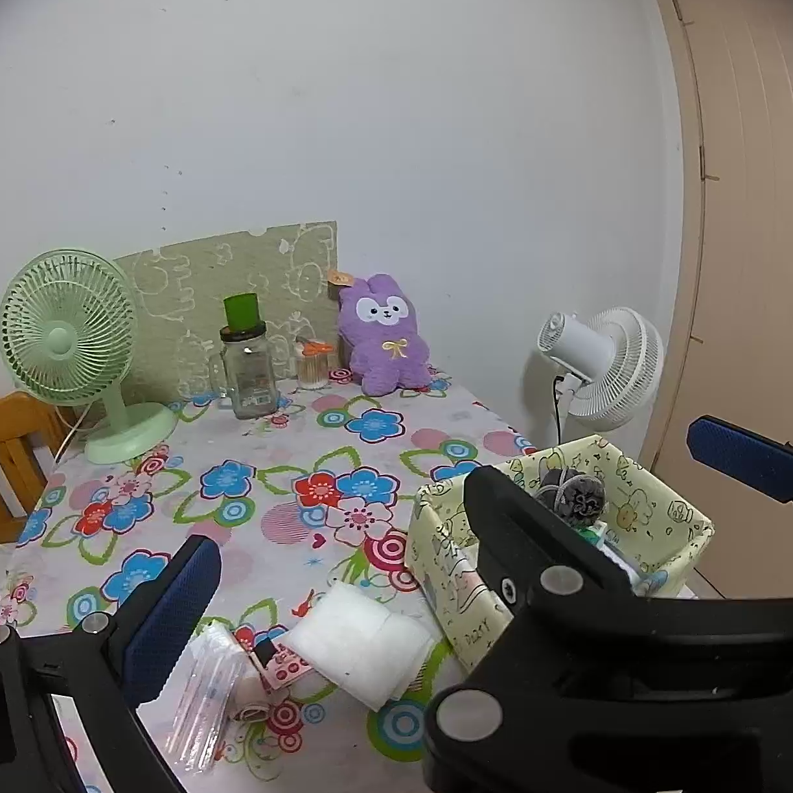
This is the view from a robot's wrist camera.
Operator: Moving the white floor fan at (606, 361) the least distance sideways to touch a side border, which border, right or left, would it touch? Format: JSON
Robot: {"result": "right"}
Operator: If a bug swapped left and right in a detector, which object would it wrongly call the left one, the white floor fan at (606, 361) or the green desk fan at (74, 354)? Format: JSON
Robot: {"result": "the white floor fan"}
Operator: Going sideways from the left border of the picture to the purple plush rabbit, would the path cross the green cup's horizontal position? Format: JSON
Robot: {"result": "yes"}
